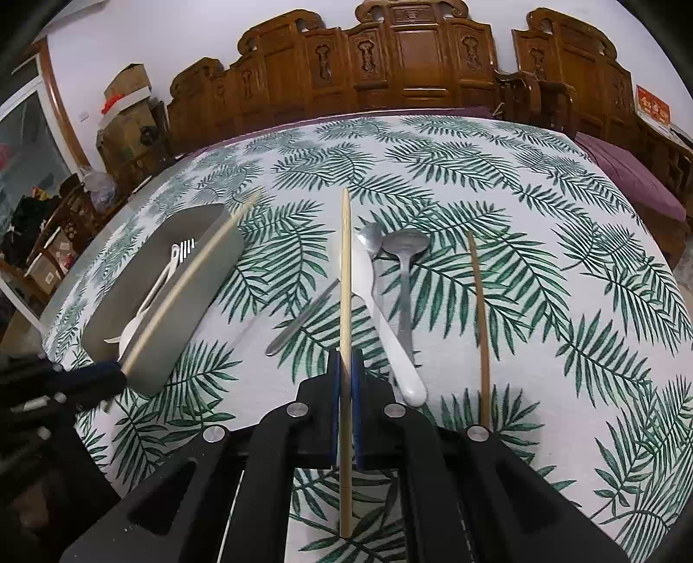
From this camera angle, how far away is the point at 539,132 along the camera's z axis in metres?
0.40

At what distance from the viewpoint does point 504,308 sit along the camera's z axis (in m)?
0.17

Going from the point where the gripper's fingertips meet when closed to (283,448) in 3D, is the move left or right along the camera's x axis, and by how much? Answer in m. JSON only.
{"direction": "left", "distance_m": 0.017}

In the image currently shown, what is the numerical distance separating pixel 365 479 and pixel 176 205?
1.888ft

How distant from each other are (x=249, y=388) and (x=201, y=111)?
1.91 metres

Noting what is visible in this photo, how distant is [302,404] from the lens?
0.08 m

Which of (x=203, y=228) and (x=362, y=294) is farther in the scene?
(x=203, y=228)

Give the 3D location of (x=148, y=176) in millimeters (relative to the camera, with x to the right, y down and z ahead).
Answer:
(-1355, -799, 1344)

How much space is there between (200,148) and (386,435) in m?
2.02

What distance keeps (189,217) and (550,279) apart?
15.59 inches

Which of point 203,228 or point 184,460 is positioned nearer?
point 184,460

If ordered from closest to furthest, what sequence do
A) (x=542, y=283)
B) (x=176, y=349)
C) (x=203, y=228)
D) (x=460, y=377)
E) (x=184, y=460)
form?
1. (x=184, y=460)
2. (x=460, y=377)
3. (x=542, y=283)
4. (x=176, y=349)
5. (x=203, y=228)

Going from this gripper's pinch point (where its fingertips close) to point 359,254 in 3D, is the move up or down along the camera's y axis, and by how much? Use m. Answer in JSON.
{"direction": "up", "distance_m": 0.068}

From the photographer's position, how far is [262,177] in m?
0.42

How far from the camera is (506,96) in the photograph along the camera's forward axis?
0.64 m

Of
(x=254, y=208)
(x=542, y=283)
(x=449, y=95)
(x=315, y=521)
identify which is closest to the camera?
(x=315, y=521)

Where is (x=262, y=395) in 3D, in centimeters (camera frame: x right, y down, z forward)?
(-5.7, 7.2, 16.9)

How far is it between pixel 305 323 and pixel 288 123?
1364 millimetres

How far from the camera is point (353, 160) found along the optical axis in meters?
0.39

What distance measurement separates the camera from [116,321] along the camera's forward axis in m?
0.23

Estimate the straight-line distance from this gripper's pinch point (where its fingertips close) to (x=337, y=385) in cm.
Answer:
3.8

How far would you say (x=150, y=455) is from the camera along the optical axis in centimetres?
14.3

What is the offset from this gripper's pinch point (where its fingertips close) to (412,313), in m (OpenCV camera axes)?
(0.047, -0.021, 0.059)

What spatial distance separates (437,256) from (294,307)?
0.13 m

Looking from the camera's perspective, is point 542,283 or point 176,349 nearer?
point 542,283

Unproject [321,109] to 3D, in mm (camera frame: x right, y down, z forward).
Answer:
(-120, -918, 1110)

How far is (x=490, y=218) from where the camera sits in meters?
0.24
